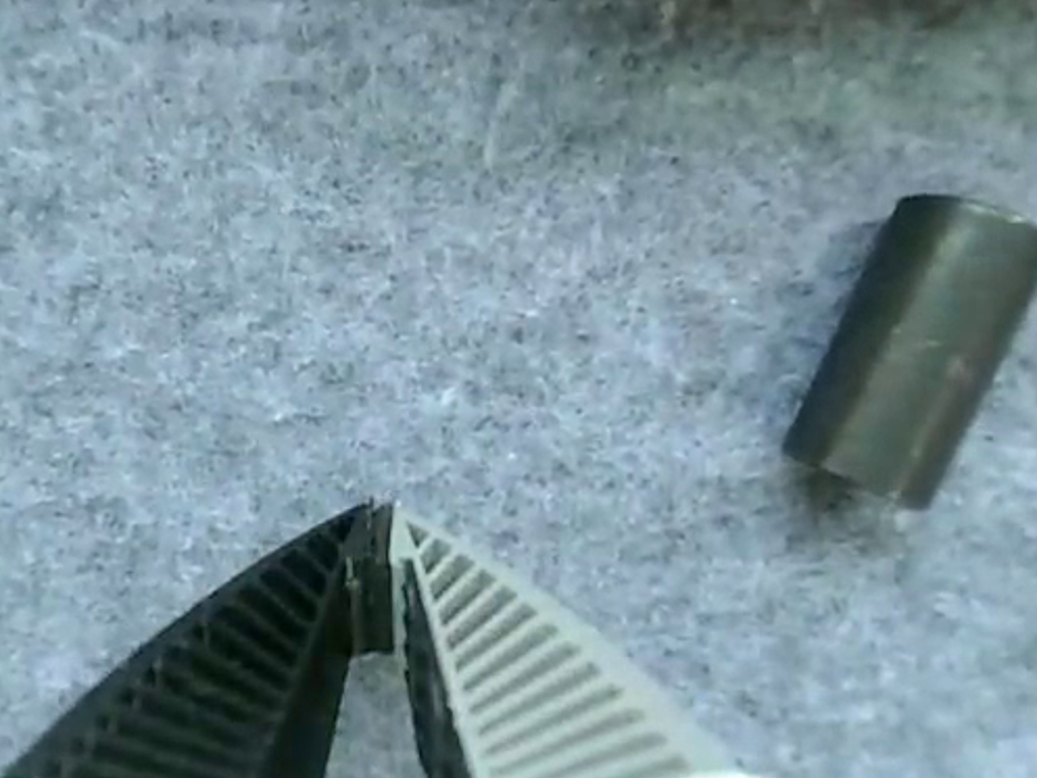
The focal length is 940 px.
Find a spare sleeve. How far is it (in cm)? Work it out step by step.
Position in the image: (917, 347)
Edge pixels: (847, 483), (985, 207)
Span in pixels = sqrt((985 - 847)^2 + (483 - 207)^2) = 309 px
Real span ≈ 3.2 cm
Distance = focal length * real span / span in pixels = 940 * 3.2 / 309 = 9.7 cm
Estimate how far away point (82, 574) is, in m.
0.122
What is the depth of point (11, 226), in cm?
11.7
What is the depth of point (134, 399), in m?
0.119
